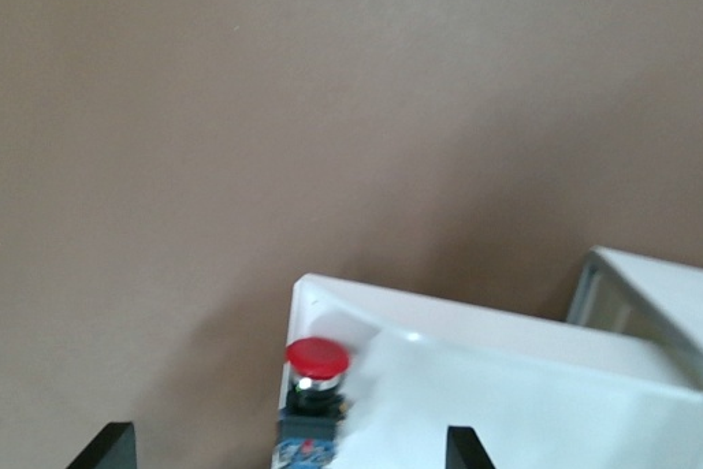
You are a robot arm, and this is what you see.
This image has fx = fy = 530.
What is the projected distance from the fingertips to the button at (x=312, y=408) along the approach direction?
a) 71mm
b) 148mm
c) 34mm
b) 148mm
